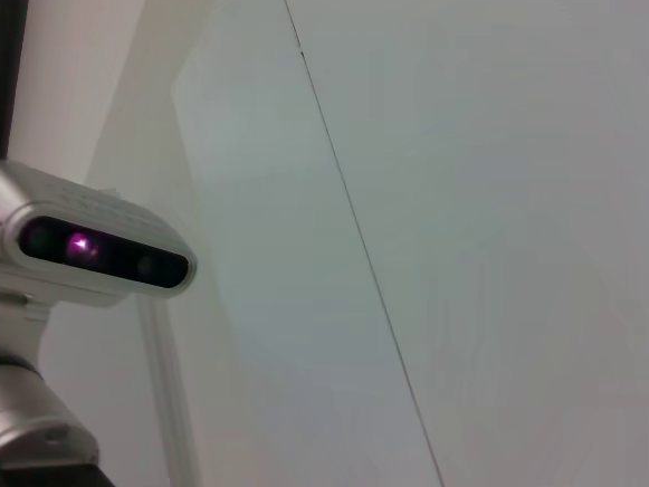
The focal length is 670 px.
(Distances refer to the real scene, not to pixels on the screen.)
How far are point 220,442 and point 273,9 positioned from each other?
2.229 ft

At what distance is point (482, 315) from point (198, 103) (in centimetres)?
65.2

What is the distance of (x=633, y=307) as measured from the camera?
0.461 meters

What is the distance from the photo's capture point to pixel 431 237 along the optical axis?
62.3 centimetres

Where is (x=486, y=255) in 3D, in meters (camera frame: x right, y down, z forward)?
(0.136, 0.010, 0.568)

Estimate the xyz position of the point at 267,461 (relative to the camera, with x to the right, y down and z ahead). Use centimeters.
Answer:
(-8.0, 30.7, 95.2)

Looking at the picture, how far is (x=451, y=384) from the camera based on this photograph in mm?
617

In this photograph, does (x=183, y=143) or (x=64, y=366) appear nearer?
(x=183, y=143)

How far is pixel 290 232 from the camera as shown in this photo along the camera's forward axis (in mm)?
848

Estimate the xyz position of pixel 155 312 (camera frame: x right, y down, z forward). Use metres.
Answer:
(-0.349, 0.142, 1.399)

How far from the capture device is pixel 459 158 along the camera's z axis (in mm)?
585

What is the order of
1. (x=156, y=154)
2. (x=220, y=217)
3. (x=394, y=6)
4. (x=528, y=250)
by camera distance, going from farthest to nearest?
1. (x=156, y=154)
2. (x=220, y=217)
3. (x=394, y=6)
4. (x=528, y=250)

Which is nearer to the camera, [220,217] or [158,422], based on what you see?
[220,217]

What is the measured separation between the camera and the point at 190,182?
1120 mm

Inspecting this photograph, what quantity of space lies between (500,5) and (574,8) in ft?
0.229

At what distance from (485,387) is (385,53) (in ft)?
1.070

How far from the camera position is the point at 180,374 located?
1268mm

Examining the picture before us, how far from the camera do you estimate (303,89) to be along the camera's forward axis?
0.794 metres

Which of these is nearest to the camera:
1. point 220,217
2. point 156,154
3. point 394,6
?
point 394,6

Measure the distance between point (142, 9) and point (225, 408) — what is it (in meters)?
0.733

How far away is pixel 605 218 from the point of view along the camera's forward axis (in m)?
0.473

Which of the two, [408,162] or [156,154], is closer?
[408,162]

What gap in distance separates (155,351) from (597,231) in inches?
43.02
